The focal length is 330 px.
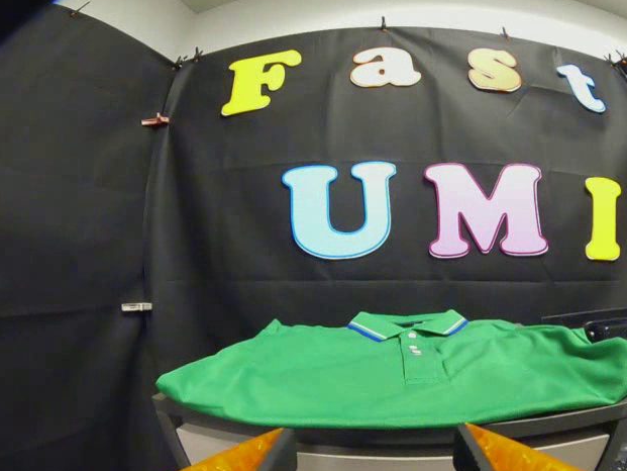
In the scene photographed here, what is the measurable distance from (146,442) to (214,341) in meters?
0.511

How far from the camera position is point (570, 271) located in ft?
2.448

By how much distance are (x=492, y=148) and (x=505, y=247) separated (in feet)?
1.147

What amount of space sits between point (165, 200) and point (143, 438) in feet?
2.939

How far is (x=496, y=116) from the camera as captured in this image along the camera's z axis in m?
0.874

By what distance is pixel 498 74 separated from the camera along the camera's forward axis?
893mm

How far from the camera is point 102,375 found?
76.0cm

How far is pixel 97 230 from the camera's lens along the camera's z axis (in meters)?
0.821

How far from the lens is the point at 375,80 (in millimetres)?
965

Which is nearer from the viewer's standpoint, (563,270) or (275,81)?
(563,270)

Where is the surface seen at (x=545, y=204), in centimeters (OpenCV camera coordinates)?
(66.4, -13.7, 79.8)

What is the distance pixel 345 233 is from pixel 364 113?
0.435 m

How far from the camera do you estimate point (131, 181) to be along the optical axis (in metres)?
0.938

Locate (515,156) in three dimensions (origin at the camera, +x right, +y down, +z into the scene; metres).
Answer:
(0.583, -0.305, 0.842)

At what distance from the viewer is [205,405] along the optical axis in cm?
22.5

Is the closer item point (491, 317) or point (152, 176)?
point (491, 317)
